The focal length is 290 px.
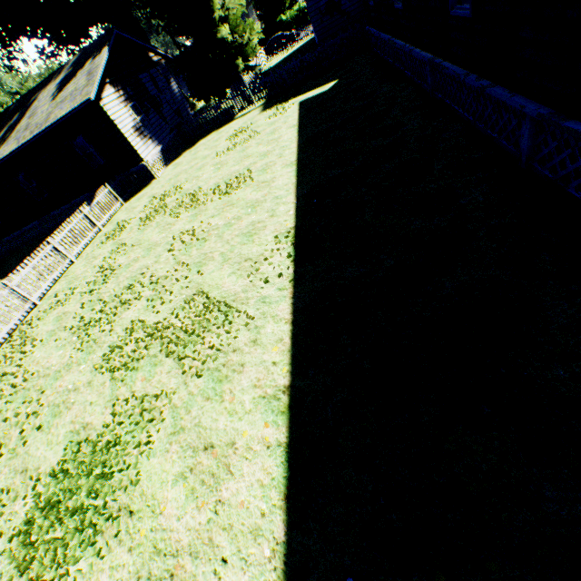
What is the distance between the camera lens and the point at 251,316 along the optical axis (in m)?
5.36

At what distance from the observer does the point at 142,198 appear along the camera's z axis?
608 inches

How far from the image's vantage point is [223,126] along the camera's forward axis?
19359 millimetres

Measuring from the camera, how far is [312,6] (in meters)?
16.8

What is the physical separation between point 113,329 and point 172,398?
351 centimetres

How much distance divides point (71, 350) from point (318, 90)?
1563 cm

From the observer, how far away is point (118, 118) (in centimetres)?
1543

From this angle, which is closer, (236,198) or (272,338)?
(272,338)

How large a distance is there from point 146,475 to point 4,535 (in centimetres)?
264

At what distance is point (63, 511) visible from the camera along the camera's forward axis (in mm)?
4191

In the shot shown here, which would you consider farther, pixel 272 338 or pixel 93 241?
pixel 93 241

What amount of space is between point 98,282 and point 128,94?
1335 centimetres

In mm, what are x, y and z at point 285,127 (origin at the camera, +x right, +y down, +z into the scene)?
(-221, -7213, 12859)

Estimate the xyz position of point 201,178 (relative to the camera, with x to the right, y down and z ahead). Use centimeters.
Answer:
(-400, -507, 1312)

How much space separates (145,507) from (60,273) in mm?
12504

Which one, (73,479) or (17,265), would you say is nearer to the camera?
(73,479)

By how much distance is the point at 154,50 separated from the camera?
65.0 ft

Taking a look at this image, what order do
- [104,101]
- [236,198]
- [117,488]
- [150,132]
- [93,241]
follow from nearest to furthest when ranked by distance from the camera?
[117,488]
[236,198]
[93,241]
[104,101]
[150,132]

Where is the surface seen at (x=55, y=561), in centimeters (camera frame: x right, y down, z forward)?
(-306, 353, 379)

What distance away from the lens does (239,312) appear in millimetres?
5570

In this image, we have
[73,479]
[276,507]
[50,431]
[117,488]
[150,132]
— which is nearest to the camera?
[276,507]

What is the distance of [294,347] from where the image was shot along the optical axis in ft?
14.6

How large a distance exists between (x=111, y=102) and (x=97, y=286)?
1163 cm
